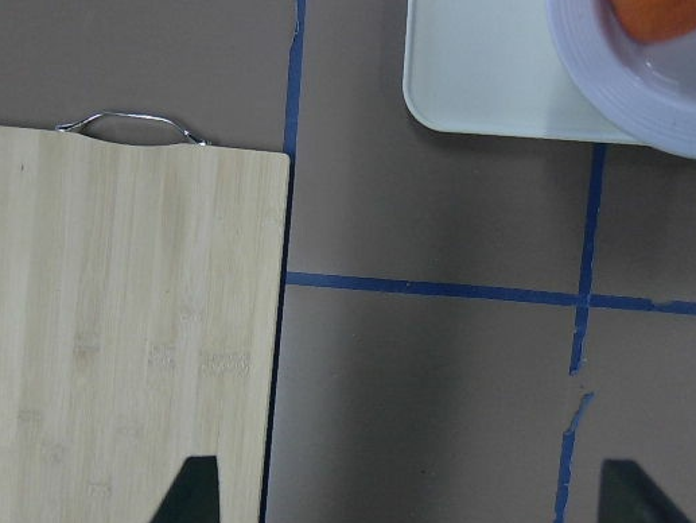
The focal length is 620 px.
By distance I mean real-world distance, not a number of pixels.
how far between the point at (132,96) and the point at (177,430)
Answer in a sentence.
I'd say 25.9 centimeters.
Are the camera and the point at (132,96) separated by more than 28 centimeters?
Yes
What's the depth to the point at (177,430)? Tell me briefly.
Around 47.7 centimeters.
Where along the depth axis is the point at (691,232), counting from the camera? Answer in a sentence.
It's 49.5 centimeters away.
